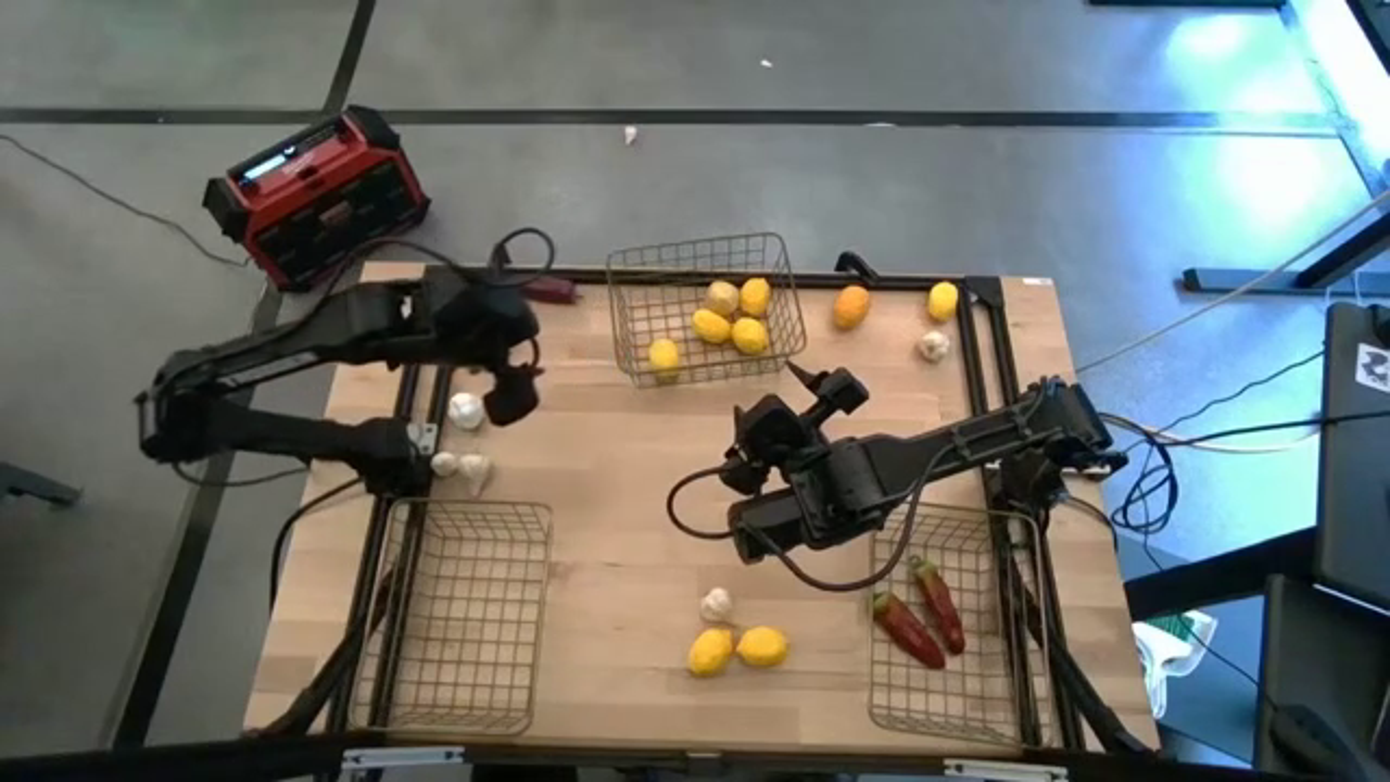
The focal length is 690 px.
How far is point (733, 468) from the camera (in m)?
0.751
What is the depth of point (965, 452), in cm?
61.6
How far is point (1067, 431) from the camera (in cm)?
62.4
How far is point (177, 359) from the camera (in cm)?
66.7
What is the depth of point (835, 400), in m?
0.717
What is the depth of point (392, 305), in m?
0.690
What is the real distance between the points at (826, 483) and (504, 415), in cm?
39.7
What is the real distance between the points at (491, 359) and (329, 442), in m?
0.242
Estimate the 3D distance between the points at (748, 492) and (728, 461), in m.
0.045
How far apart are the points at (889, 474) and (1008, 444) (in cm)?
11.4
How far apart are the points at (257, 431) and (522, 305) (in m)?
0.333
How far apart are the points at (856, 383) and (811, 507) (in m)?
0.151
